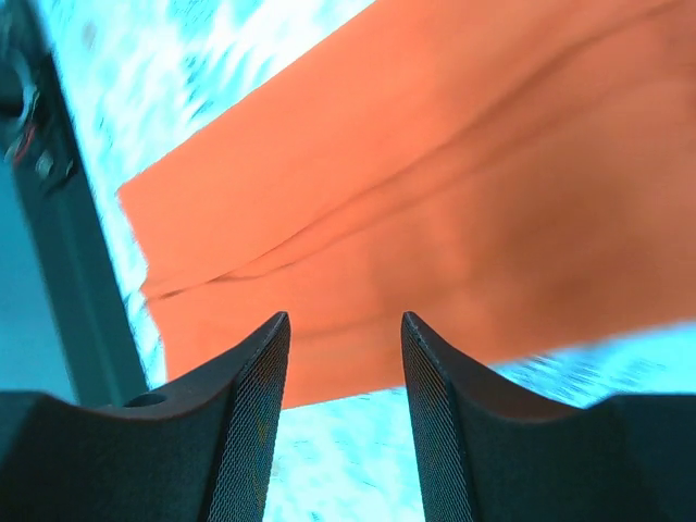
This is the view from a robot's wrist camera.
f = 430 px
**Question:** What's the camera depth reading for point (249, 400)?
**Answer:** The range from the camera to point (249, 400) is 8.9 centimetres.

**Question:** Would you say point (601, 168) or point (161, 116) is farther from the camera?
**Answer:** Between point (601, 168) and point (161, 116), the one lying at greater depth is point (161, 116).

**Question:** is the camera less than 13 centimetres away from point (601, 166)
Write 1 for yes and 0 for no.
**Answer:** 0

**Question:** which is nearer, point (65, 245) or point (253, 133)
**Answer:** Of the two, point (65, 245) and point (253, 133), the one nearest the camera is point (253, 133).

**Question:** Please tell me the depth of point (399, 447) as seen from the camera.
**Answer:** The depth of point (399, 447) is 27.1 centimetres.

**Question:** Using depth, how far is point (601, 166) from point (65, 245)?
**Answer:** The segment joining point (601, 166) and point (65, 245) has a length of 46.7 centimetres.

